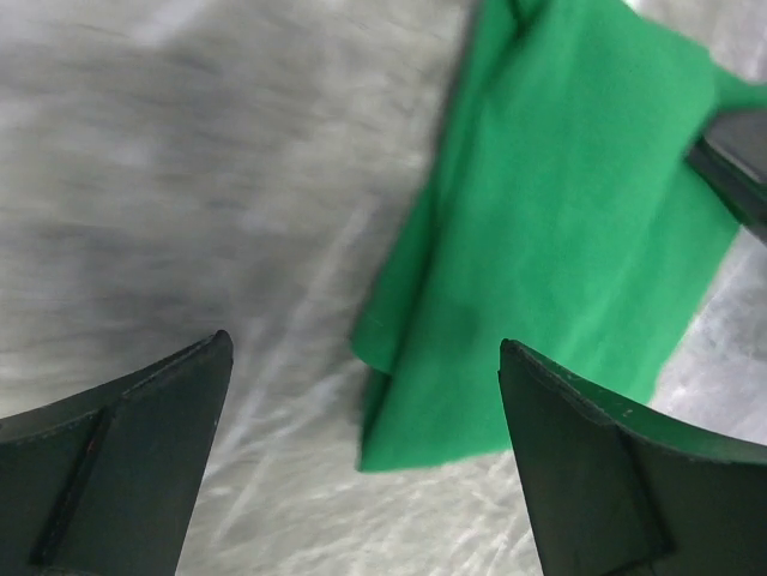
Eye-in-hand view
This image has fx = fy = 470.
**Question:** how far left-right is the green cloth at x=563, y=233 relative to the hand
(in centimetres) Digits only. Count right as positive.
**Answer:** +8

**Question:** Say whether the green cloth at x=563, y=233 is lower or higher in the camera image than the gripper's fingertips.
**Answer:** higher

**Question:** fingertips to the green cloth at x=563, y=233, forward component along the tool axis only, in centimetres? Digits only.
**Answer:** 5

